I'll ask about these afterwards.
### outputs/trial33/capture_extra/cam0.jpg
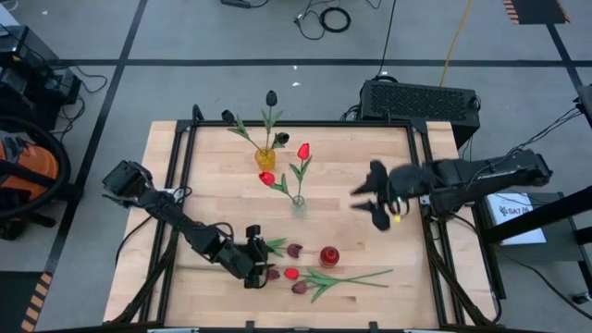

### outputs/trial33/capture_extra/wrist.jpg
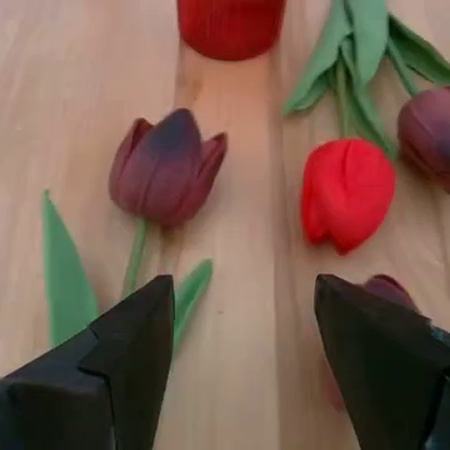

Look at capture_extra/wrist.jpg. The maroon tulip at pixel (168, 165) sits 156 mm from the camera.
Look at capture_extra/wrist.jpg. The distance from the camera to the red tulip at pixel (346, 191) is 152 mm.
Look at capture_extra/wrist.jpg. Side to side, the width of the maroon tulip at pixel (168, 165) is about 43 mm.
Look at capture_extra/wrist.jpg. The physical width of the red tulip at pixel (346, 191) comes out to 34 mm.
